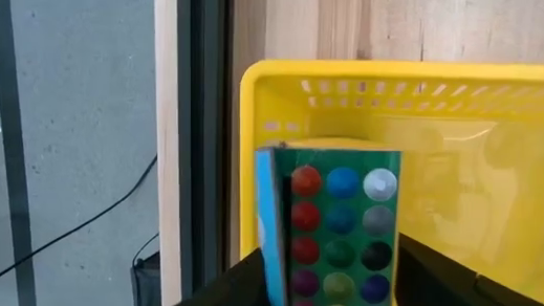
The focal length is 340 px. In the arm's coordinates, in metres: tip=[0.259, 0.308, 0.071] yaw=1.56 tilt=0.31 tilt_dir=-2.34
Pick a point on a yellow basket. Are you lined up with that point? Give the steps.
Yellow basket: at (519, 139)
Where the gripper would land: (342, 250)
Error right in the picture ≈ 0.074 m
Error up in the picture ≈ 0.037 m
Picture right, in the arm's axes = (cos(yaw), sin(yaw)) = (cos(1.56), sin(1.56)) = (0.011, 1.000)
Picture up, in the arm's axes = (-sin(yaw), cos(yaw)) = (-1.000, 0.011)
Move = error right * picture right + error up * picture up = 0.074 * (0.011, 1.000) + 0.037 * (-1.000, 0.011) = (-0.036, 0.074) m
New position = tip + move = (0.259, 0.308) + (-0.036, 0.074) = (0.223, 0.382) m
Length of the move = sqrt((-0.036)^2 + 0.074^2) = 0.082 m
Lined up (within 0.02 m)? 0.082 >= 0.02, so no
